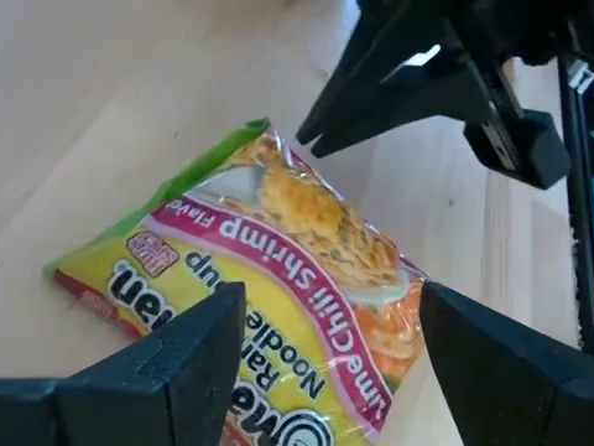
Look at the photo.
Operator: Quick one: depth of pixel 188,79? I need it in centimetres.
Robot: About 22 centimetres.
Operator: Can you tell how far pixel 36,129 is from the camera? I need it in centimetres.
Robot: About 17 centimetres.
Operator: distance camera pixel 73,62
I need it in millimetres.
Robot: About 193 millimetres.
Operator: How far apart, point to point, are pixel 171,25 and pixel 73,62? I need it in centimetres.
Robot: About 6 centimetres.
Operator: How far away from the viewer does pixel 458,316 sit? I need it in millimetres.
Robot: About 84 millimetres.
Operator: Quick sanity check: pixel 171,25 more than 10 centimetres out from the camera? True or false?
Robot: True.
